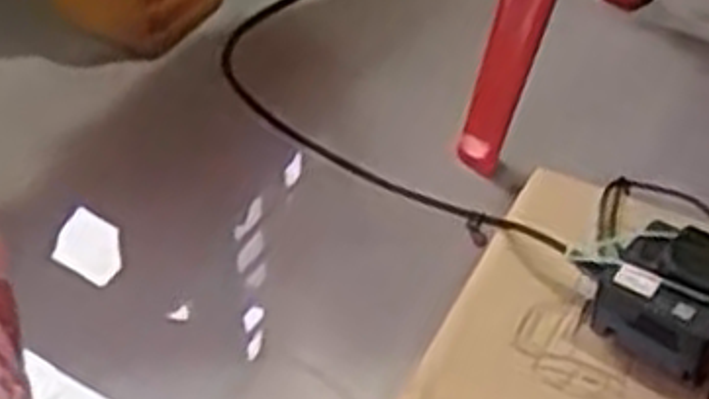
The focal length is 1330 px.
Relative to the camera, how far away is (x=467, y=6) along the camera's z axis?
151.5 cm

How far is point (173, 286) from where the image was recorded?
7.051 feet

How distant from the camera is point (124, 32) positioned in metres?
1.380

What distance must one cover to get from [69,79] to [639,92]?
90.7 cm

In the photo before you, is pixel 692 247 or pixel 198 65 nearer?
pixel 692 247

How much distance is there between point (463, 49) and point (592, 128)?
0.537 feet

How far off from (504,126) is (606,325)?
44.7 centimetres

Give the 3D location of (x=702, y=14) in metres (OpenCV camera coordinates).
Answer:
(0.411, -0.219, 1.546)

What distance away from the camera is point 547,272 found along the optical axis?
868mm

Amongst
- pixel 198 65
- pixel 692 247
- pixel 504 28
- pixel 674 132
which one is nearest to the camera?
pixel 692 247

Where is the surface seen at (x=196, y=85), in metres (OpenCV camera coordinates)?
(-0.226, -0.165, 1.941)

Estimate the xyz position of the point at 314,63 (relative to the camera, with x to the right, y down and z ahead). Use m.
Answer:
(-0.043, -0.147, 1.445)

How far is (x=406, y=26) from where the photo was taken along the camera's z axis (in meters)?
1.503

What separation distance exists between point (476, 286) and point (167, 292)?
1.325 m

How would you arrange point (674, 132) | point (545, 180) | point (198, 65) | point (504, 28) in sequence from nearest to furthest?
point (545, 180) < point (504, 28) < point (674, 132) < point (198, 65)

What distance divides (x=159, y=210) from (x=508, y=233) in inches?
49.18

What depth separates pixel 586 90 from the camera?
1.435 m

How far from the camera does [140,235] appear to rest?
210.0 centimetres

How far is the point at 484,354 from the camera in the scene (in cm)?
82.2

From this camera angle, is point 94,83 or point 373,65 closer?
point 373,65

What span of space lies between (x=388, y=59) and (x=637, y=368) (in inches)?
26.88

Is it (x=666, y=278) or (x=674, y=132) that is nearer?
(x=666, y=278)

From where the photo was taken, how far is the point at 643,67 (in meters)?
1.413
